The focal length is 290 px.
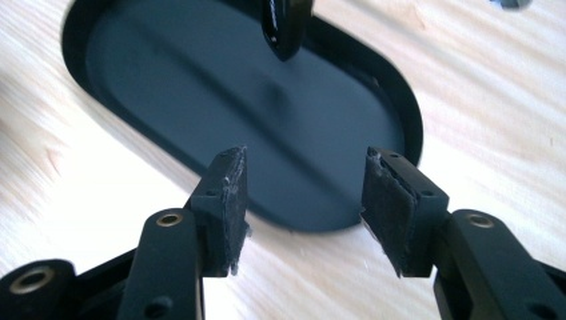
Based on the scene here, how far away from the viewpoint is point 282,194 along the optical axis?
219 millimetres

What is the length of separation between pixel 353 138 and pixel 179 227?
18.6cm

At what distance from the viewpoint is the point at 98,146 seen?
0.228 metres

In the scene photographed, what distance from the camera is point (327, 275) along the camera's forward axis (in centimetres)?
20.4

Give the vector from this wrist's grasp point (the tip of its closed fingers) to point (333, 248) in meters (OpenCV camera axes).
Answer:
(0.028, 0.058, 0.097)

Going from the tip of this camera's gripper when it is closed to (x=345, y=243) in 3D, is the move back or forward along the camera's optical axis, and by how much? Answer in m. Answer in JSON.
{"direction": "forward", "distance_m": 0.098}

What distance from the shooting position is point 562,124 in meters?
0.240

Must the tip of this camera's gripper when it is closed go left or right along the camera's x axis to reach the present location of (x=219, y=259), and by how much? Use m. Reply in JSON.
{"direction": "left", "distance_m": 0.026}

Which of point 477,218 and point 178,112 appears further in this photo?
point 178,112

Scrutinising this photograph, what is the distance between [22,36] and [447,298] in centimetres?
35.3

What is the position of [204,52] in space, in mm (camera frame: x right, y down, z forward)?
(-67, -93, 251)

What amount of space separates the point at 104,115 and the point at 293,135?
0.506 ft

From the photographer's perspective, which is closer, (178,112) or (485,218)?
(485,218)

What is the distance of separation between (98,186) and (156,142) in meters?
0.054

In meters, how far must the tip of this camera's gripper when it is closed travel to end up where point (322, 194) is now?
0.111

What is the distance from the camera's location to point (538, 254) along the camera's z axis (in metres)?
0.210

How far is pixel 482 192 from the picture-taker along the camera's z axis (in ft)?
0.730

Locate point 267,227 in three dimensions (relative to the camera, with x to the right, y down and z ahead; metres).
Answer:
(-0.011, 0.050, 0.213)

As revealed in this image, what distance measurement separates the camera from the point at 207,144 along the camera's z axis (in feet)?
0.751

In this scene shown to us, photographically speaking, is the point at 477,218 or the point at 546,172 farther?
the point at 546,172

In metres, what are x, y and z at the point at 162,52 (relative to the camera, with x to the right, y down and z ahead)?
(-0.104, -0.093, 0.250)

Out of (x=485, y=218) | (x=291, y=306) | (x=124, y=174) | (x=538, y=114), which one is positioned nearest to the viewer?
(x=485, y=218)

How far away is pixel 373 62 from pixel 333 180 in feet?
0.330

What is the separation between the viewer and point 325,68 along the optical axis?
249mm

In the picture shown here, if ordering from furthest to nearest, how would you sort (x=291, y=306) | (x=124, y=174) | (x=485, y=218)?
(x=124, y=174) > (x=291, y=306) > (x=485, y=218)

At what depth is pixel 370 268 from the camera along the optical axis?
20.6 cm

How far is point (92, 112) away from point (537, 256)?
358mm
